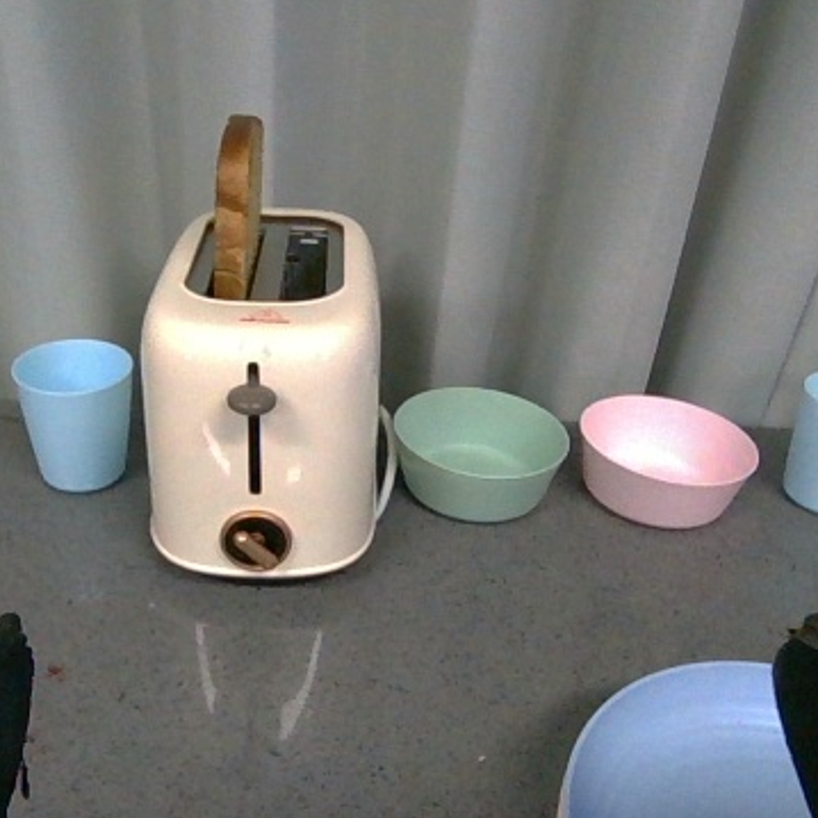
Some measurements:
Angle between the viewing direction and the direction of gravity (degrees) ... 62
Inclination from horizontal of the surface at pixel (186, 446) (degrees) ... 89
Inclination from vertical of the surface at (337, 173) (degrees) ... 2
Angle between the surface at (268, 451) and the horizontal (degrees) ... 89
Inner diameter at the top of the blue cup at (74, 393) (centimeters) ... 8.0
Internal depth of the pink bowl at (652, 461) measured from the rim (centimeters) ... 3.6
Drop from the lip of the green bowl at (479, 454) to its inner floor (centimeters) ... 3.8
